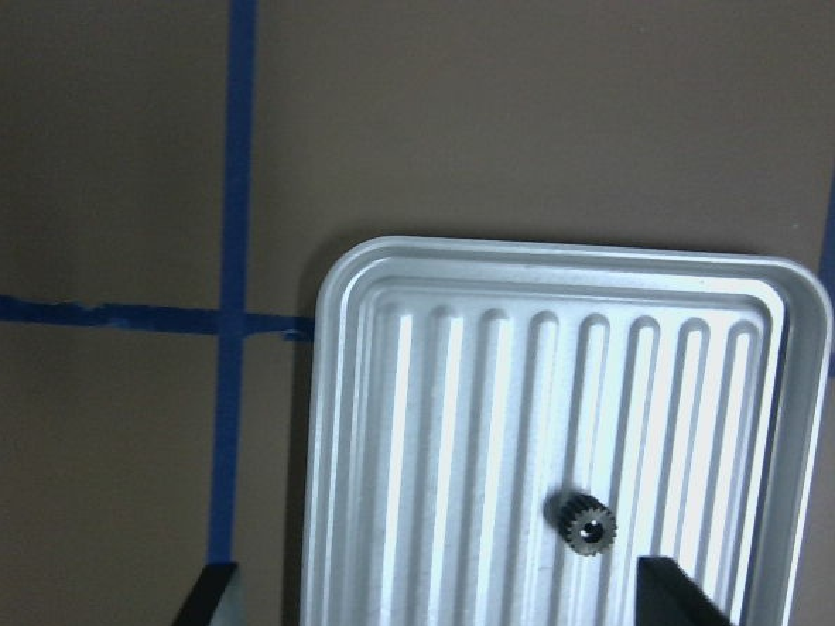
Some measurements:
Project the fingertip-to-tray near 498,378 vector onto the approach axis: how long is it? 10.7 centimetres
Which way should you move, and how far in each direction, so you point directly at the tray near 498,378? right by 3.3 centimetres, then up by 3.1 centimetres
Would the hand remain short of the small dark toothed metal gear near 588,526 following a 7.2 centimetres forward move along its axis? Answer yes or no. yes
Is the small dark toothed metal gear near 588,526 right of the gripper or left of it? right
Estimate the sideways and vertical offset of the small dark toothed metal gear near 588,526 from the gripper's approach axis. right by 6.9 centimetres, then down by 2.9 centimetres
